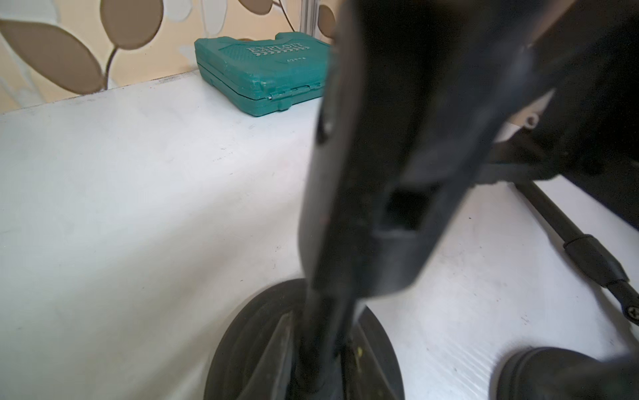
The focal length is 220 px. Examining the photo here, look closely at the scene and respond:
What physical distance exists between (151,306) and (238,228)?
0.078 meters

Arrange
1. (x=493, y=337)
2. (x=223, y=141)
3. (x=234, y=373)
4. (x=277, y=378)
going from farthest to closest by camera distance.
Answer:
(x=223, y=141), (x=493, y=337), (x=234, y=373), (x=277, y=378)

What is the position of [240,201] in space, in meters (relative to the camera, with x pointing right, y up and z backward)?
(-0.079, -0.001, -0.223)

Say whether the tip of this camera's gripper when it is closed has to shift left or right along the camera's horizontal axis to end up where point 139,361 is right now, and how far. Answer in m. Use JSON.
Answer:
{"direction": "left", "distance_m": 0.106}

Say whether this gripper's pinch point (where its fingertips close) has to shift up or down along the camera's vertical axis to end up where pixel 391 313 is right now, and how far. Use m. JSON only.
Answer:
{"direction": "down", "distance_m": 0.030}

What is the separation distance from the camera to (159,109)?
32.0 centimetres

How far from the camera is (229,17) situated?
47.0 centimetres

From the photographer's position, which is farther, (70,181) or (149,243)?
(70,181)

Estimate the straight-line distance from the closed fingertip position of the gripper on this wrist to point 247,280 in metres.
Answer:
0.094

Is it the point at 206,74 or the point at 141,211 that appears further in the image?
the point at 206,74

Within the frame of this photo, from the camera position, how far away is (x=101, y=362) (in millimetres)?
129

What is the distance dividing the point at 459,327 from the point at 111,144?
38.7cm

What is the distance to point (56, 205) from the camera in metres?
0.196

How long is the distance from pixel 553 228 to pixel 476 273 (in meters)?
0.126

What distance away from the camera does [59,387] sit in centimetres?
12.0

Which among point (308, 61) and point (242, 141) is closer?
point (242, 141)

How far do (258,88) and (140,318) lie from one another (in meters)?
0.271

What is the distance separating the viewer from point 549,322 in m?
0.177

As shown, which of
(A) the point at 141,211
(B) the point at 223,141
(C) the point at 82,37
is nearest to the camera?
(A) the point at 141,211

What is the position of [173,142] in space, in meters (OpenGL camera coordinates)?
(-0.178, 0.066, -0.273)

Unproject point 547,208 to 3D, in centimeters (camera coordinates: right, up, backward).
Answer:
(25.8, -0.9, -25.0)

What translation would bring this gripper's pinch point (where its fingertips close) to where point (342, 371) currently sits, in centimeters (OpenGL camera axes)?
(0.8, -0.2, 2.2)

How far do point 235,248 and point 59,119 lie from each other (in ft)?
0.978

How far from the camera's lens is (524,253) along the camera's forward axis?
221mm

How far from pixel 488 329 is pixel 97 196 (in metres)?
0.349

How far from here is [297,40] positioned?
0.446m

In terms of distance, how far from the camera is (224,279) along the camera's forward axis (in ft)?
0.556
